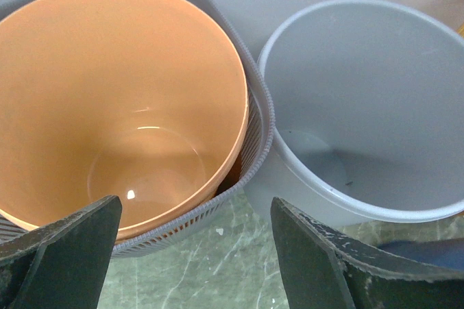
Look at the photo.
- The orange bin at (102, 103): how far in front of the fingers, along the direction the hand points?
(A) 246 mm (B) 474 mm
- A
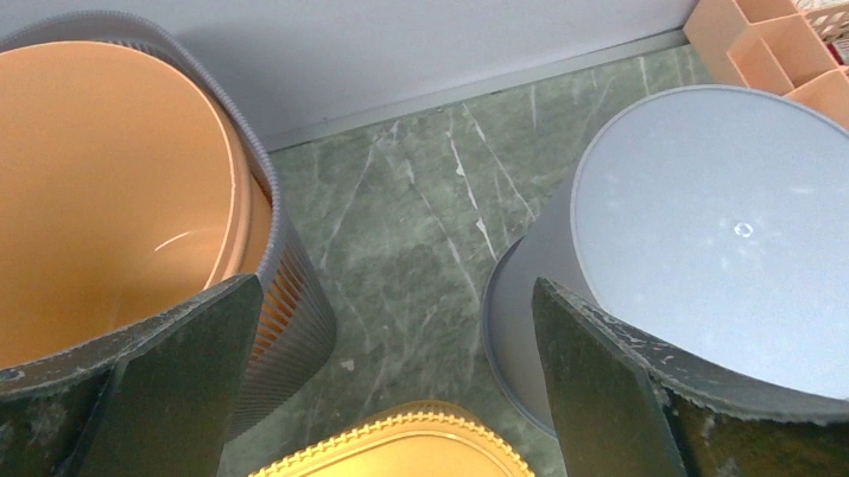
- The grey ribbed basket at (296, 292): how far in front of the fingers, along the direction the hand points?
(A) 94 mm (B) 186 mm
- A
